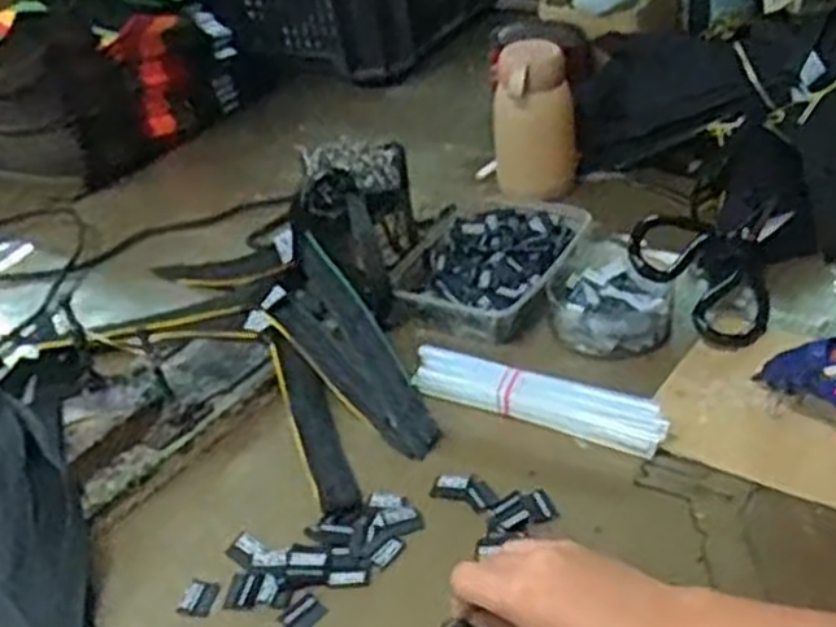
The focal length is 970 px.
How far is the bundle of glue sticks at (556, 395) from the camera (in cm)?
66.8
